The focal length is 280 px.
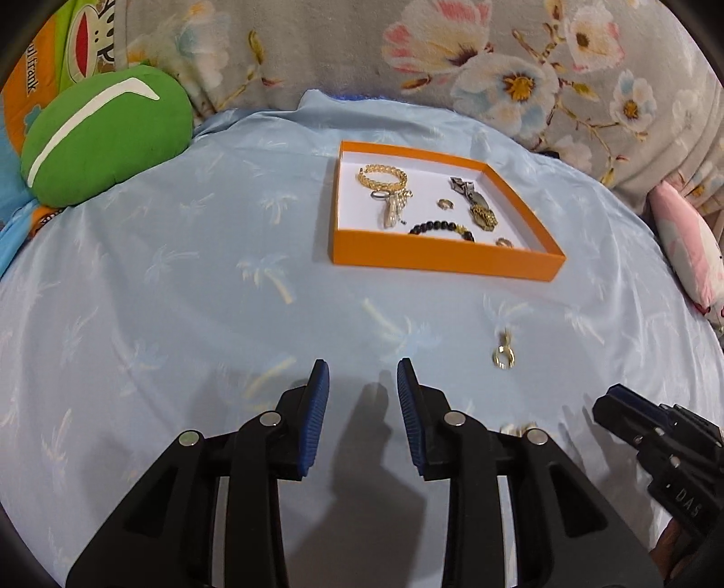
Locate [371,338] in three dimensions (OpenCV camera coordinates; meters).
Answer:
(0.005, 0.026, 0.161)

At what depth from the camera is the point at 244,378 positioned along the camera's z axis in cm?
13.2

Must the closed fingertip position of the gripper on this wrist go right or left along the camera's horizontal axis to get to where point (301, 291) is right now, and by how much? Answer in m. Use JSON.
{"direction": "left", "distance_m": 0.039}

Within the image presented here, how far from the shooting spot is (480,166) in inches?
13.32

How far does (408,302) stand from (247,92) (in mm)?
496

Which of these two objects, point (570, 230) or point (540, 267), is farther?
point (570, 230)

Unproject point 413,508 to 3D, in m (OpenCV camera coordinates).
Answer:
(0.023, 0.097, 0.097)

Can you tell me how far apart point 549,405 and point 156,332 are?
25.3 centimetres

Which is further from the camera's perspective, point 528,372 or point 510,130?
point 510,130

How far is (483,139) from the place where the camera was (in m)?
0.37

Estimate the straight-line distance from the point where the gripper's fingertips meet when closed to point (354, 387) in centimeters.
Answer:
1.6

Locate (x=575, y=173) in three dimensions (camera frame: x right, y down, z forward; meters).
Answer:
(0.470, -0.264, 0.436)

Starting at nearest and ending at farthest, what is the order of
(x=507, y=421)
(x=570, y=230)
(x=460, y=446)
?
(x=460, y=446)
(x=507, y=421)
(x=570, y=230)

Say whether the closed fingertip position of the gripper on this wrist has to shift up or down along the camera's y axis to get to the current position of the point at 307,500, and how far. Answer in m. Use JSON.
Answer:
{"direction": "down", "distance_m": 0.056}

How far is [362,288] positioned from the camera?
18.8cm

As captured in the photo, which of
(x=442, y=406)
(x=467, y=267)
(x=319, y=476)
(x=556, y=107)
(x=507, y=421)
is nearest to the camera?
(x=442, y=406)

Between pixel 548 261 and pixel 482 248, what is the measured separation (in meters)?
0.07

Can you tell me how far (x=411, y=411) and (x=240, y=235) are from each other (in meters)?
0.19

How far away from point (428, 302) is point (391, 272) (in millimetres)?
36

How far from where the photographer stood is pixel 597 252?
0.28 meters

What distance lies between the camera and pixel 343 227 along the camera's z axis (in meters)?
0.23

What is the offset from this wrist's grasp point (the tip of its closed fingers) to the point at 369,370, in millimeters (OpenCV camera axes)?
(4, 7, 16)

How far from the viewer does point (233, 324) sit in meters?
0.15

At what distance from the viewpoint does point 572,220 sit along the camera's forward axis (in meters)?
0.33

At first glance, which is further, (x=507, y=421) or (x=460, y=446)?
(x=507, y=421)

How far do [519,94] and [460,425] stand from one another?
57.1 cm

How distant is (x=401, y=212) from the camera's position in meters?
0.26
